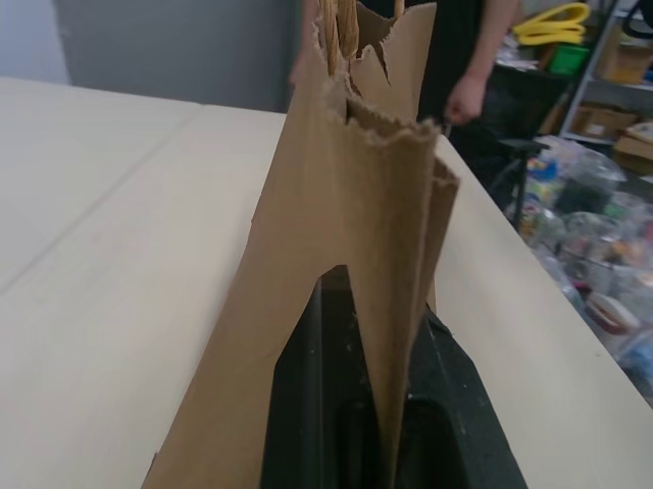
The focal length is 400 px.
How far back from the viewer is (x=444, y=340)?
7.1 centimetres

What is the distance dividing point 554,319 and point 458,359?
0.28 m

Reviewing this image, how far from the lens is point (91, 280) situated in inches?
10.98

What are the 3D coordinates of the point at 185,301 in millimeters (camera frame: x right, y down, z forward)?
(-95, 39, 270)

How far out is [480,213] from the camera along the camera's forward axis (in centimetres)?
44.5

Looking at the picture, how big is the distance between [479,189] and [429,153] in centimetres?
47.6

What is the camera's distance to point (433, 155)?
0.06 meters

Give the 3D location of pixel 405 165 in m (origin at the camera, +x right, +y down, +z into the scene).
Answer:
(0.011, -0.012, 0.060)

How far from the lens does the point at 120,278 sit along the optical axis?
284mm

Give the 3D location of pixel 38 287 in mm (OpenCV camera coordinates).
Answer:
(-192, 30, 267)

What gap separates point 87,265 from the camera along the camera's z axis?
0.29 meters

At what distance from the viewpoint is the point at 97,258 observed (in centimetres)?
30.1

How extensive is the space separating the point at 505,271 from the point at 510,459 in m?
0.32

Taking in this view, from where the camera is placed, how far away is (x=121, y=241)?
0.32 meters

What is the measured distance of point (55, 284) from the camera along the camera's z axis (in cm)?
27.1

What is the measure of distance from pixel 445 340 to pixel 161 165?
44.6 centimetres
